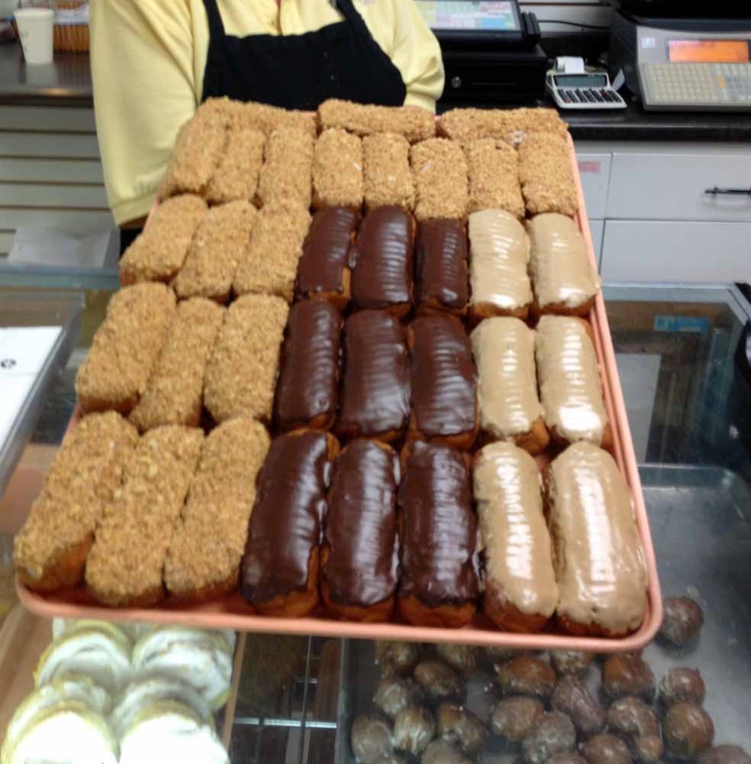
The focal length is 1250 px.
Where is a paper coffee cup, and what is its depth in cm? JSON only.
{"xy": [36, 33], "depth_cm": 193.9}
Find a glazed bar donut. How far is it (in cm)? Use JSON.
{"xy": [595, 544], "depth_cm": 89.2}
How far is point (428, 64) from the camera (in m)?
1.59
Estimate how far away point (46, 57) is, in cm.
199.4
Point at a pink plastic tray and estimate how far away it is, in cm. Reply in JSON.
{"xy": [405, 632], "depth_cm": 85.7}
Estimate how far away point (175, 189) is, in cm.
123.9
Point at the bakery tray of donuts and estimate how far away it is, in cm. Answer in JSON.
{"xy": [357, 397], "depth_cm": 100.7}
